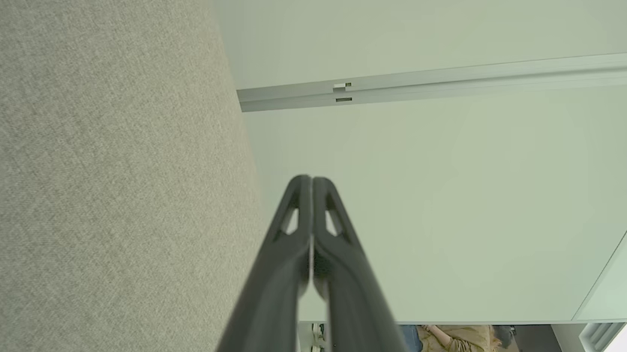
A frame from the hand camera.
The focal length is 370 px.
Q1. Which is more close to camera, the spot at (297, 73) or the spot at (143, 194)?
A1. the spot at (143, 194)

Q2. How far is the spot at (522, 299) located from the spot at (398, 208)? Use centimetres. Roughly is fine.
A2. roughly 52 cm

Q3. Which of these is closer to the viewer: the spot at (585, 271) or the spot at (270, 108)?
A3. the spot at (270, 108)

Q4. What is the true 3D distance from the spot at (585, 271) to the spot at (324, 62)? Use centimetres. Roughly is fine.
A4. roughly 91 cm

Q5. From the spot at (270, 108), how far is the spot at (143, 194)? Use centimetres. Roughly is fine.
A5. roughly 59 cm

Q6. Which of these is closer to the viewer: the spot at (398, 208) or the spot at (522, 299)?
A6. the spot at (398, 208)

